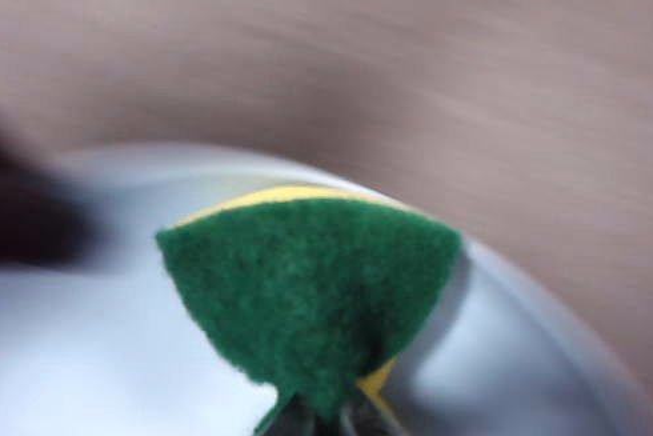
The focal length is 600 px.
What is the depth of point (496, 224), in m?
0.277
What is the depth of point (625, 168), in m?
0.283
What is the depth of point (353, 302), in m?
0.128
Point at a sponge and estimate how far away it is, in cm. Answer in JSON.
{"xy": [309, 284], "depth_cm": 12.7}
